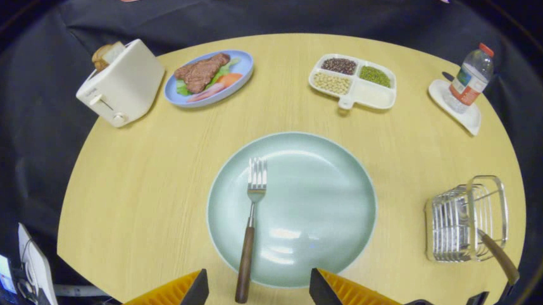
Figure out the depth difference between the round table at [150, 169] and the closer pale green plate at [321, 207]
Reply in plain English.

Around 7.3 centimeters deeper.

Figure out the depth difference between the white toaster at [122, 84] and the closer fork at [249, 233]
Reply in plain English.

Around 7.0 centimeters deeper.

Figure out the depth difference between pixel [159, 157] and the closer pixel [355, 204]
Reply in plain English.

Around 9.0 centimeters deeper.

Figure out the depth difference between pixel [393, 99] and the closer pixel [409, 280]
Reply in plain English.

Around 13.7 centimeters deeper.

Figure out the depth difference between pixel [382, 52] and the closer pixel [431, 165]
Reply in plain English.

Around 17.1 centimeters deeper.

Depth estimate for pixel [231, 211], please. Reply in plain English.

Close to 24.6 centimeters.

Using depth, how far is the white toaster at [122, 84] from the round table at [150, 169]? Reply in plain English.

It comes to 19.9 centimeters.

